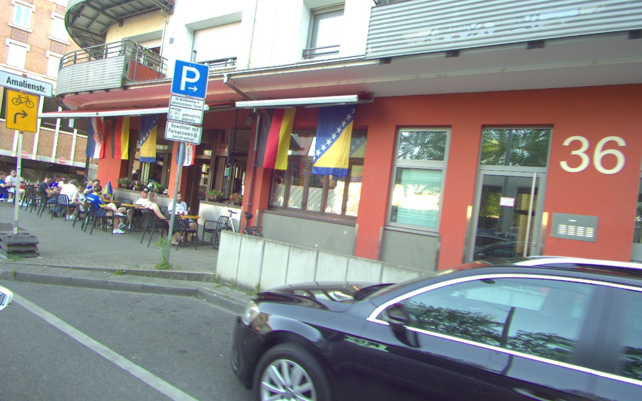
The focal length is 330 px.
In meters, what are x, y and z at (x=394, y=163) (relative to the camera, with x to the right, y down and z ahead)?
(1.51, -0.94, 6.93)

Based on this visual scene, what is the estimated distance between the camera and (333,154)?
7.28 metres

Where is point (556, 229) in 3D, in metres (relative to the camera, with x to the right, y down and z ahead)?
(3.81, 0.31, 5.38)

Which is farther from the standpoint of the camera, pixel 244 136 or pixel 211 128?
pixel 244 136

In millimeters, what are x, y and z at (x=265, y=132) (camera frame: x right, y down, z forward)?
(-1391, -1818, 8041)

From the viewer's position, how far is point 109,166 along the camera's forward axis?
474 inches

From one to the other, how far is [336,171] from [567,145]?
4115 millimetres

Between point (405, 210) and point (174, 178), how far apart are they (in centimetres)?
732

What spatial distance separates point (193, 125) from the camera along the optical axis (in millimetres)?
5914

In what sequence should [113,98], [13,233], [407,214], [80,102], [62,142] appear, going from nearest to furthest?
[407,214] → [13,233] → [113,98] → [80,102] → [62,142]

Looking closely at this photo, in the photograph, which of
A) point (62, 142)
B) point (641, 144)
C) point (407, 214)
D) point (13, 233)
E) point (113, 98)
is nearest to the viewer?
point (641, 144)

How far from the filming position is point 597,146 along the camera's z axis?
5.22 m

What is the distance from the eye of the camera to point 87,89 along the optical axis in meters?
10.0

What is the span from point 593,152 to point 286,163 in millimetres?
5919

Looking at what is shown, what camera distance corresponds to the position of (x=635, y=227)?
495cm

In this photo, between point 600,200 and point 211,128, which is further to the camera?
point 211,128

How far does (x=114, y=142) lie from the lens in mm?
11364

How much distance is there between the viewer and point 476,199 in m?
6.18

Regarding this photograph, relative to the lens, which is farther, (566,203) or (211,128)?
(211,128)

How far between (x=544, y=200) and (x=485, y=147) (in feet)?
4.39

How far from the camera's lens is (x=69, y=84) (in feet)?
34.7

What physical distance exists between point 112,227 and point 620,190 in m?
10.9

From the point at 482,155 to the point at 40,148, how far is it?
36.7 m
